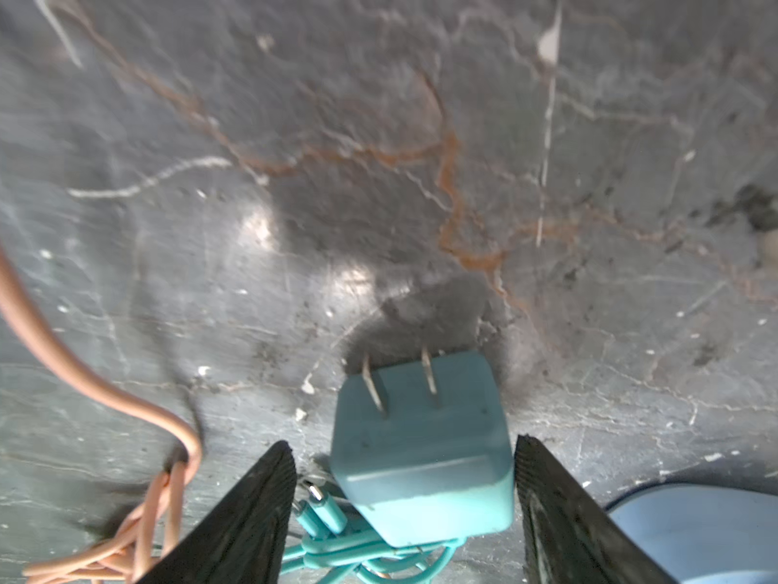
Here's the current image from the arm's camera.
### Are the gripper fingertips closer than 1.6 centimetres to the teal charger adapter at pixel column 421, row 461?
No

